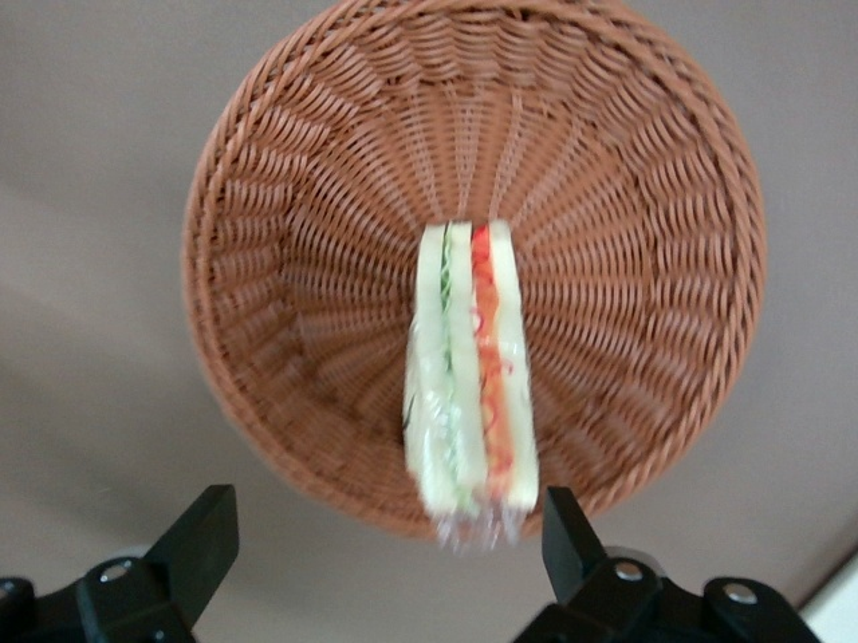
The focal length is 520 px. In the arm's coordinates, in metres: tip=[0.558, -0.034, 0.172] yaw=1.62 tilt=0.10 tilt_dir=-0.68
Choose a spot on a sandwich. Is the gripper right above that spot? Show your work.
Sandwich: pixel (472, 390)
Spot straight below the gripper: (415, 407)
Offset right in the picture ~ 0.025 m
Offset up in the picture ~ 0.009 m
Picture right, in the arm's axes = (cos(yaw), sin(yaw)) = (cos(1.62), sin(1.62)) = (-0.049, 0.999)
Picture up, in the arm's axes = (-sin(yaw), cos(yaw)) = (-0.999, -0.049)
Move = offset right * picture right + offset up * picture up = 0.025 * (-0.049, 0.999) + 0.009 * (-0.999, -0.049) = (-0.010, 0.025) m
Target = tip + move = (0.558, -0.034) + (-0.010, 0.025) = (0.548, -0.009) m
Length of the move = sqrt((-0.010)**2 + 0.025**2) = 0.027 m
Lined up (within 0.02 m)? 0.027 >= 0.02, so no
